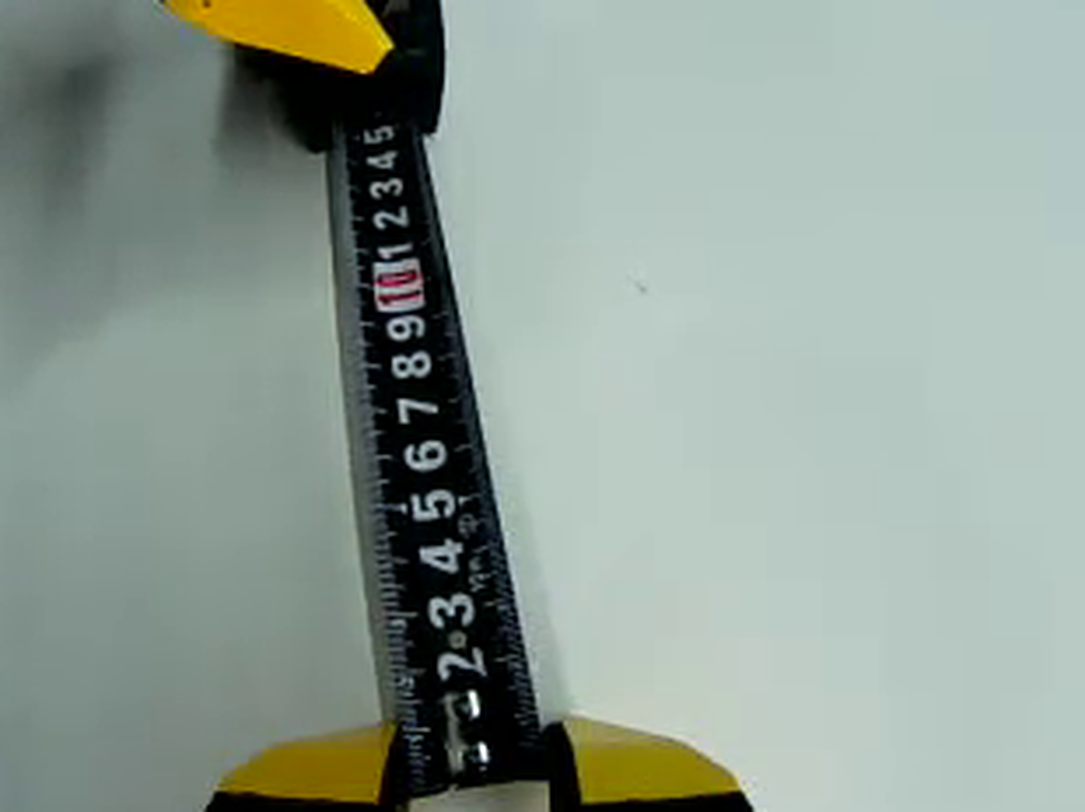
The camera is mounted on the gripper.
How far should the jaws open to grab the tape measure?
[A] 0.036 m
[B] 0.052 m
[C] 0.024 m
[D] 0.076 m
C
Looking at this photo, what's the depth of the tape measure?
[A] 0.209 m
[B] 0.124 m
B
